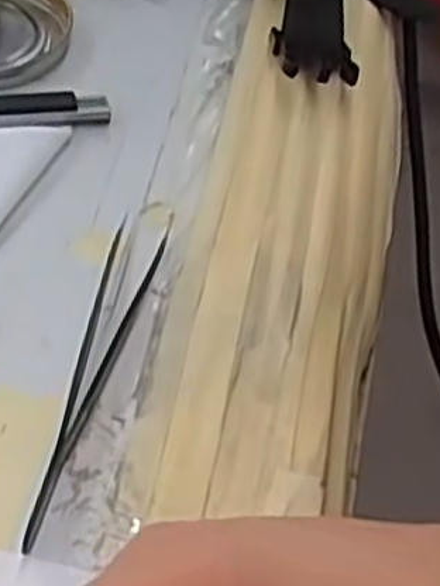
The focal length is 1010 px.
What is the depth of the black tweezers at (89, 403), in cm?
30.3
